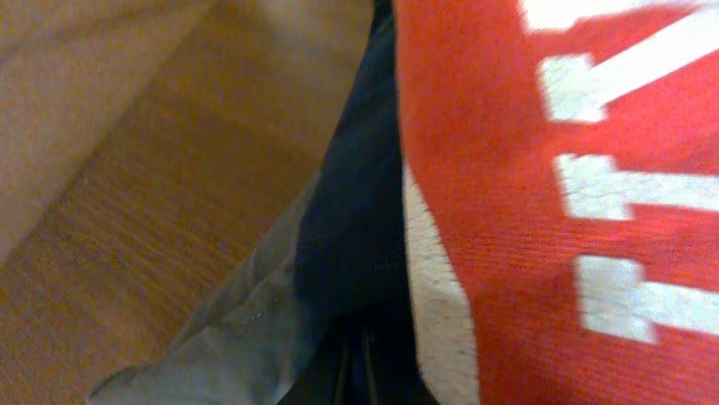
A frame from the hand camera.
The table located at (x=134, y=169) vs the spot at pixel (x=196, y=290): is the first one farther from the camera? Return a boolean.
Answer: true
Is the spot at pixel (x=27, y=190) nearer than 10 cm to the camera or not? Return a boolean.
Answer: false
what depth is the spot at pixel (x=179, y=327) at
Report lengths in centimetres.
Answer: 18.7 cm
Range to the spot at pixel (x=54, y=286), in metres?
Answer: 0.213 m
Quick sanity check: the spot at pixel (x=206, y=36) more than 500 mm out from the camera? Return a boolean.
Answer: false
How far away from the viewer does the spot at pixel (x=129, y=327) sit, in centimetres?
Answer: 19.3 cm
